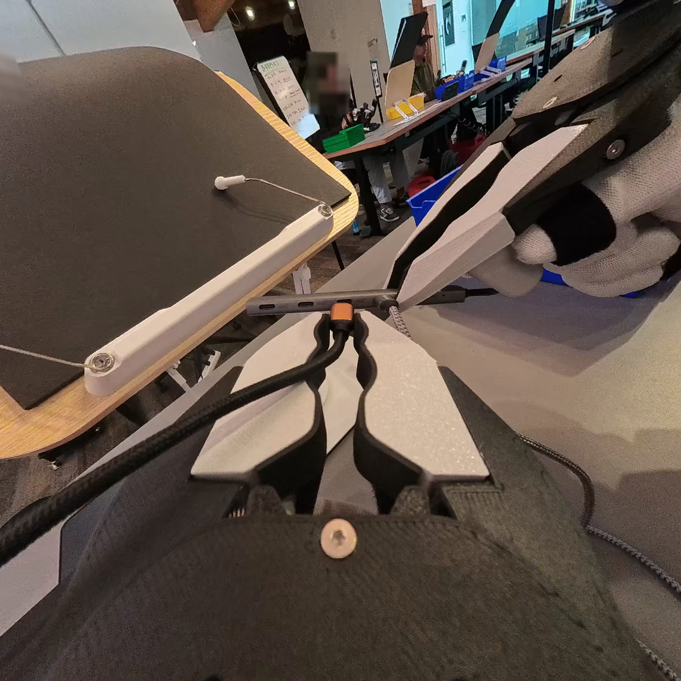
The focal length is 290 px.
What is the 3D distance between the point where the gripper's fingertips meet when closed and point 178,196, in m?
0.184

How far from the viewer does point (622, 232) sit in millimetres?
133

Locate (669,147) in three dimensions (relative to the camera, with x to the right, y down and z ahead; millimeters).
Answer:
(123, -73, 107)

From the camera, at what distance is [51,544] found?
30.1 cm

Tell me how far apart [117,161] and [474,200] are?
26.5cm

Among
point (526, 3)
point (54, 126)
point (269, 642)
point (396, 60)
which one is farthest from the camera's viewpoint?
point (526, 3)

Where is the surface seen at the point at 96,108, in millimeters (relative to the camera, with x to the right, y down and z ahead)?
(-208, -198, 244)

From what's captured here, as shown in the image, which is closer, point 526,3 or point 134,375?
point 134,375

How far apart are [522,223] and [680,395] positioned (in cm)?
21.7

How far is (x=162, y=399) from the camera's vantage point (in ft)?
5.781

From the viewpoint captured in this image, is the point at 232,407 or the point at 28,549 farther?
the point at 28,549

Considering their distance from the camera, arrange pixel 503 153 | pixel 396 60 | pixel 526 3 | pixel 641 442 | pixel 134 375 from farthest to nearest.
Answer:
pixel 526 3 > pixel 396 60 > pixel 641 442 > pixel 134 375 > pixel 503 153

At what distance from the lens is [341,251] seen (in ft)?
8.591

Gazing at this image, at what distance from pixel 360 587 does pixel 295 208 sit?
0.865 feet

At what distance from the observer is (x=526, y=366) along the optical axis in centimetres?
27.1

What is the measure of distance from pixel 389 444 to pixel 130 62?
0.429 meters

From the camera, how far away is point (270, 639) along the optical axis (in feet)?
0.128

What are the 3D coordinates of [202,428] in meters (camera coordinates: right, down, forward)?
(-0.035, 0.022, 0.073)

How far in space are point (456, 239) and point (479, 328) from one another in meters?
0.227

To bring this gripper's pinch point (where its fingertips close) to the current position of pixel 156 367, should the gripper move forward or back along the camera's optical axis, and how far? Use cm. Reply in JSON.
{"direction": "forward", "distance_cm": 3.7}

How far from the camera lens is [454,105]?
2352mm

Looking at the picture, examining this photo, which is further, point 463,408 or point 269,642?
point 463,408

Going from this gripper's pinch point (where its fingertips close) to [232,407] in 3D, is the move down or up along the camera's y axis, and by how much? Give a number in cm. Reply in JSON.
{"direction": "down", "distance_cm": 2.8}

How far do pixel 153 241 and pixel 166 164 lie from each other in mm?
81

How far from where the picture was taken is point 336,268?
236.8 centimetres

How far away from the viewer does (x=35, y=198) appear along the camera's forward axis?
7.66 inches

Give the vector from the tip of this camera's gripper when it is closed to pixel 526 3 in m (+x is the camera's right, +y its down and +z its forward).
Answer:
(2.828, -5.104, 4.192)
